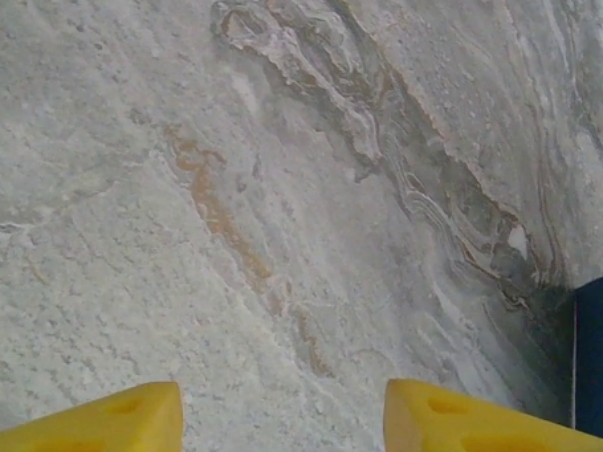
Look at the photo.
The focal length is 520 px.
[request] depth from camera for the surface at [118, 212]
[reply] 17.6 cm
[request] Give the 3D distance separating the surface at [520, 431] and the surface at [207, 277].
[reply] 13.9 cm
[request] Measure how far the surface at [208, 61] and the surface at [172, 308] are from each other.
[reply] 9.7 cm
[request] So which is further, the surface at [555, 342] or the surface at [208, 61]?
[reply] the surface at [555, 342]
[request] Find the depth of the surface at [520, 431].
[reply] 7.2 cm
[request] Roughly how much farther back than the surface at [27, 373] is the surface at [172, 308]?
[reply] 3.0 cm
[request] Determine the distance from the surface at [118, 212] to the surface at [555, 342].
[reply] 28.6 cm
